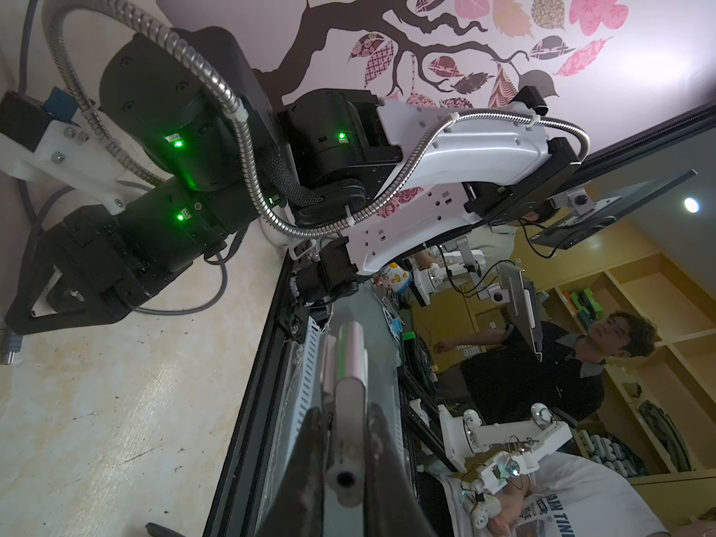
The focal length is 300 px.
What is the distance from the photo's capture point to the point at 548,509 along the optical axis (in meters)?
0.870

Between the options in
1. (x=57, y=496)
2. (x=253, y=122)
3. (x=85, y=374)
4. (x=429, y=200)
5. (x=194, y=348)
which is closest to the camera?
(x=253, y=122)

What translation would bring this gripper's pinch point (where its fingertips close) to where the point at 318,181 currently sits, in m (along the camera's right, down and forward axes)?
(-0.021, -0.104, 0.111)

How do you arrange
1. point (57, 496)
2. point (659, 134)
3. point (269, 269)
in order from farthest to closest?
point (659, 134)
point (269, 269)
point (57, 496)

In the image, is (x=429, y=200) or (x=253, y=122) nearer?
(x=253, y=122)

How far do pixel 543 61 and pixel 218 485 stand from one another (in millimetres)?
854

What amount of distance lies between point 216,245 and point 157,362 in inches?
6.33

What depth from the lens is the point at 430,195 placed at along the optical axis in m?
0.418

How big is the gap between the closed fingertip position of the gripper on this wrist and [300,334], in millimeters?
431

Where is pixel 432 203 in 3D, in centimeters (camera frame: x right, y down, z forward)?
(9.9, -8.3, 41.1)

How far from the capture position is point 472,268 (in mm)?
893

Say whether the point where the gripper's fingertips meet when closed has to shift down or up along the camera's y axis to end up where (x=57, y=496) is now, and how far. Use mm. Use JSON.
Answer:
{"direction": "down", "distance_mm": 106}

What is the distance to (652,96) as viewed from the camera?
25.98 inches

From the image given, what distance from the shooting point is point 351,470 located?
0.071 meters

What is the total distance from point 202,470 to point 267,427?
3.85 inches

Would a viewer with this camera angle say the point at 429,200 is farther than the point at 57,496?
Yes

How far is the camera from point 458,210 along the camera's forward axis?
1.279 feet

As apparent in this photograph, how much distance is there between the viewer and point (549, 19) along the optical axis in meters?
0.573

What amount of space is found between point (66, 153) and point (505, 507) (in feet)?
3.788

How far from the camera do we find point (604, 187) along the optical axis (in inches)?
30.34

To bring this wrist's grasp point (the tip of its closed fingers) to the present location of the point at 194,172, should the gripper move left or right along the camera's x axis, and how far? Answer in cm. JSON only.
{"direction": "left", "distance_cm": 8.8}

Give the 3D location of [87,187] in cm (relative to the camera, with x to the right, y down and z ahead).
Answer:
(-19.7, -5.5, 20.3)

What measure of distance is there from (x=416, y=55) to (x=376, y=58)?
0.081m

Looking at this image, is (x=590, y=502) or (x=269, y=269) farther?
(x=590, y=502)

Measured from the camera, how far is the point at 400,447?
29.51 inches

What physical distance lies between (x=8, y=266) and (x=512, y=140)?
0.433 m

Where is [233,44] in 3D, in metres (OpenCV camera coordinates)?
(-0.064, -0.108, 0.146)
